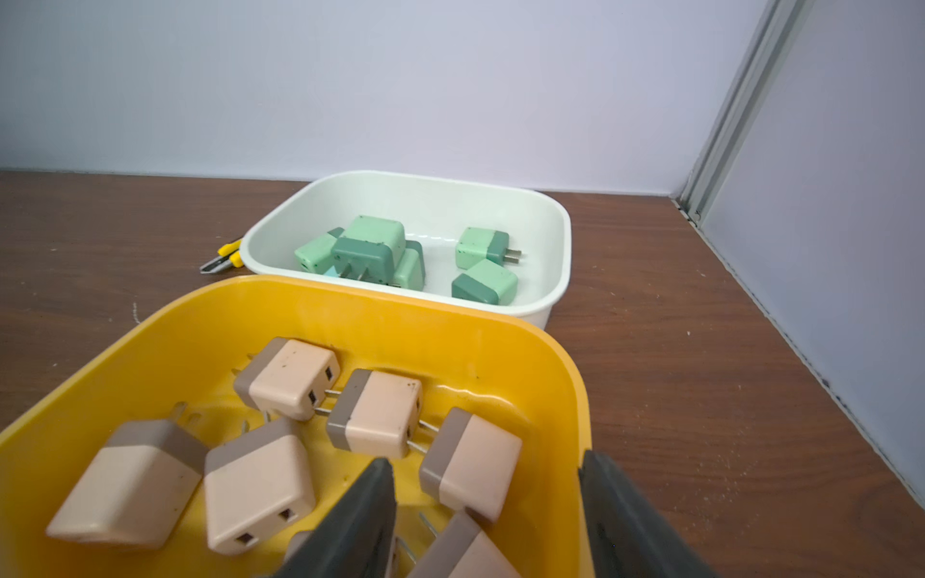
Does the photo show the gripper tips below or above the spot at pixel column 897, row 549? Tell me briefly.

The gripper tips appear above the spot at pixel column 897, row 549 in the photo.

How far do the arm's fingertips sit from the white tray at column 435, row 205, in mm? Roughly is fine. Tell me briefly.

About 279 mm.

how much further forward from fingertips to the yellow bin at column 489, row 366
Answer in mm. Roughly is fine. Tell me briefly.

Approximately 105 mm.

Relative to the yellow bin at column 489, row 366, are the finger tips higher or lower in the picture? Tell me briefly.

The finger tips are lower in the picture.

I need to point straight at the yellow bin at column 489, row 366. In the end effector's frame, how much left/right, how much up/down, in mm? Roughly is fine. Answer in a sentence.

Shift 8 mm to the right and 47 mm down.

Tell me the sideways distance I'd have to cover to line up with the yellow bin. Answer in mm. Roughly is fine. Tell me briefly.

From here, 8 mm to the right.

